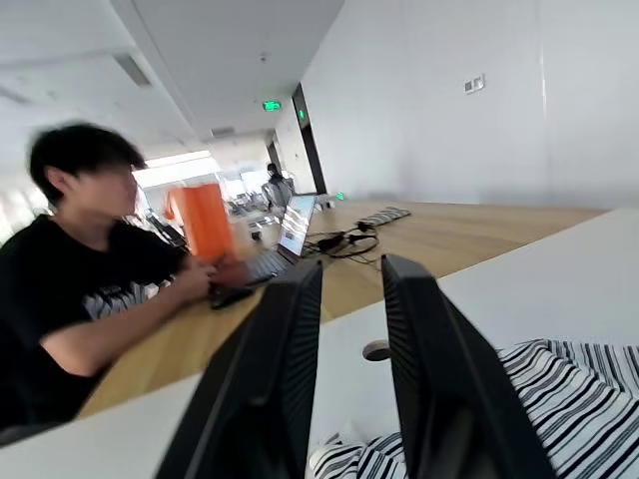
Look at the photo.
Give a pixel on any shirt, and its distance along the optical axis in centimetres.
(x=559, y=400), 24.9 centimeters

